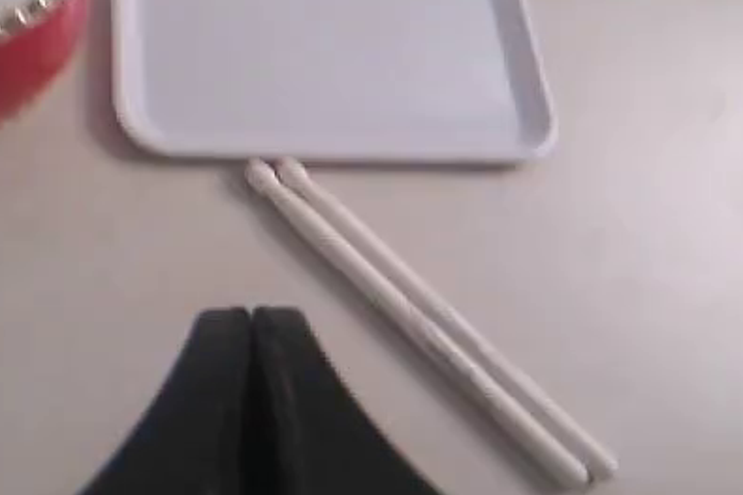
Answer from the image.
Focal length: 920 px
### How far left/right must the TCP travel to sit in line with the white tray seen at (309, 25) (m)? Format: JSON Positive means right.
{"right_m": 0.038}

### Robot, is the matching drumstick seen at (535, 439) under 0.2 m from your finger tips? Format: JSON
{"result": false}

